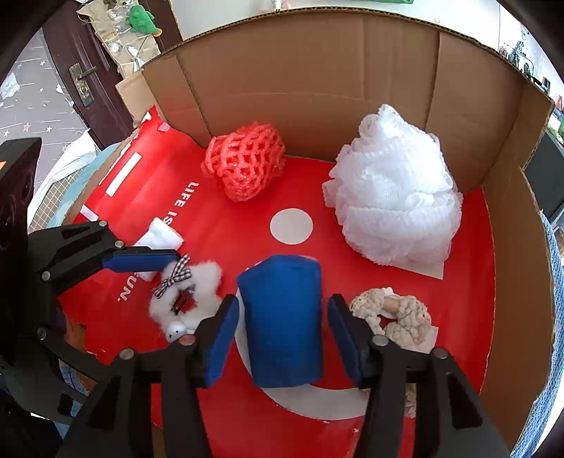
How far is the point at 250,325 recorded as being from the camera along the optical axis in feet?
0.39

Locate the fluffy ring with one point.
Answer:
(190, 292)

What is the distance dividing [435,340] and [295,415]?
0.10m

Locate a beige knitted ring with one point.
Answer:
(405, 317)

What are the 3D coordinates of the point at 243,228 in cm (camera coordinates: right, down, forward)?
(-3.0, -1.3, 16.6)

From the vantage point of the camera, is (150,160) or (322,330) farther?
(150,160)

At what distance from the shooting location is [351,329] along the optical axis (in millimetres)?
85

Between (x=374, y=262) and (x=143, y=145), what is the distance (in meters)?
0.27

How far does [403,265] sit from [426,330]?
0.05 metres

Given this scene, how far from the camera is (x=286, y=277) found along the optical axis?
12.4 centimetres

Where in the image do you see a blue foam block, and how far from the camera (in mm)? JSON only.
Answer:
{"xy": [282, 317], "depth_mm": 114}

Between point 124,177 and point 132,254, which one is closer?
point 132,254

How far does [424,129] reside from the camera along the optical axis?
116 mm

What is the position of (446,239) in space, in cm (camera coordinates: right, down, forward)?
(9.3, -0.3, 9.7)

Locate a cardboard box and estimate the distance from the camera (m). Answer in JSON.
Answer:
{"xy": [317, 81], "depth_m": 0.123}

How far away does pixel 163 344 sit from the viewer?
0.418 ft

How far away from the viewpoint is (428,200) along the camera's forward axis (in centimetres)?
8.9

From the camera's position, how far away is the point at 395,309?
0.10 meters

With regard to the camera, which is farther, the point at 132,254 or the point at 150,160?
the point at 150,160

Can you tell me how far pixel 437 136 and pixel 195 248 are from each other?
0.680ft

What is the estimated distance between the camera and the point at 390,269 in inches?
5.25
